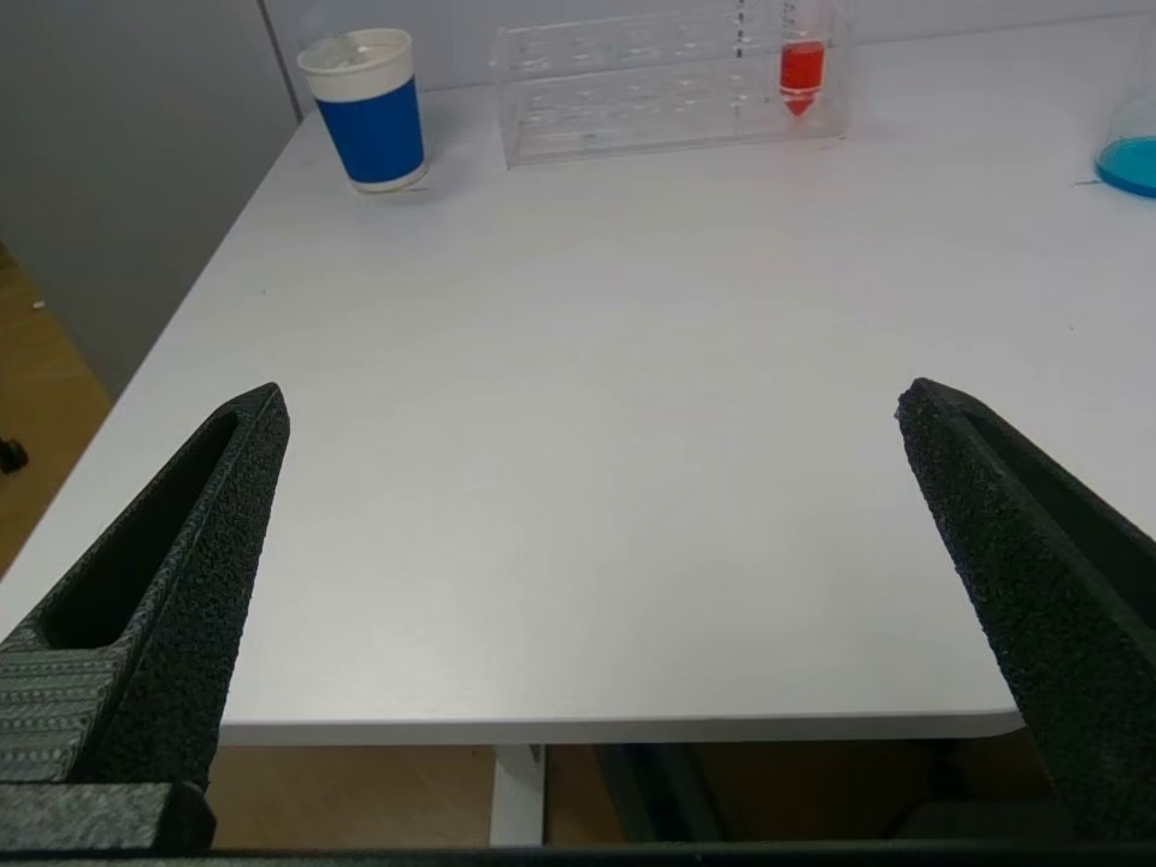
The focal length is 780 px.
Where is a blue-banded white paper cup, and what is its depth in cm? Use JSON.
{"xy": [359, 64], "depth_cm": 55.4}
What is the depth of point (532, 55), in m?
0.653
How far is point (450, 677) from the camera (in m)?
0.282
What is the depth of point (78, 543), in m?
0.356
